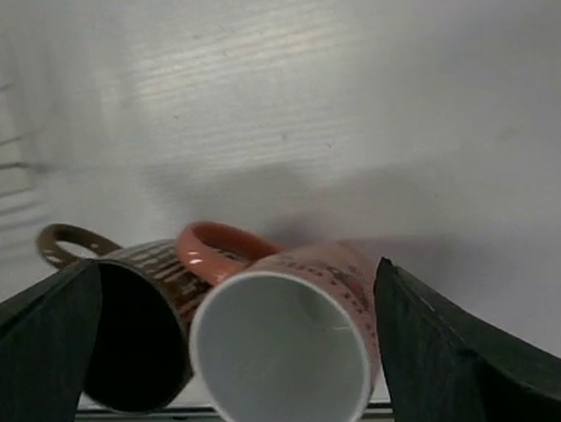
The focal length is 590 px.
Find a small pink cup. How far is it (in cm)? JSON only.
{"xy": [285, 358], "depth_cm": 24.4}
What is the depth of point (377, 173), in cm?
27.5
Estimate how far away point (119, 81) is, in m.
0.318
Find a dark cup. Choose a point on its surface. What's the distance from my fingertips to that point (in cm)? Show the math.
Where the fingertips would meet: pixel (235, 279), depth: about 14.9 cm
Dark cup: pixel (140, 367), depth: about 25.9 cm
Forward = object depth - fingertip depth = 25.9 - 14.9 = 11.0 cm
Right of the fingertips: about -4.6 cm
Down from the fingertips: about 5.2 cm
Distance = sqrt(forward^2 + right^2 + down^2) = sqrt(11.0^2 + (-4.6)^2 + 5.2^2) = 13.0 cm
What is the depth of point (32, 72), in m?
0.337
